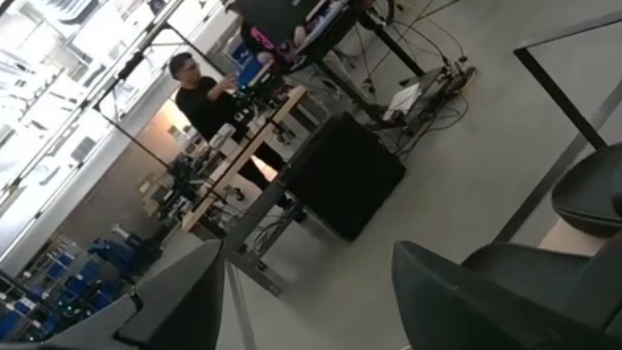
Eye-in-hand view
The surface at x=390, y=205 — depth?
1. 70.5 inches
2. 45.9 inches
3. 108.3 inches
3
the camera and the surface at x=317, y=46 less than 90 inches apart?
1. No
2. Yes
1
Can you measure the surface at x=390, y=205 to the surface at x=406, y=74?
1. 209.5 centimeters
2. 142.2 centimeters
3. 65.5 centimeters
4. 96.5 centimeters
2
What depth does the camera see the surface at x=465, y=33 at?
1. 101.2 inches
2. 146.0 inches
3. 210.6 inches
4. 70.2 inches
2
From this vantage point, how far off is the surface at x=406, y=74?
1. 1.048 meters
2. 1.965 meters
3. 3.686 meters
3
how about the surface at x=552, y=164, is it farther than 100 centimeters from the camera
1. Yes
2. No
1
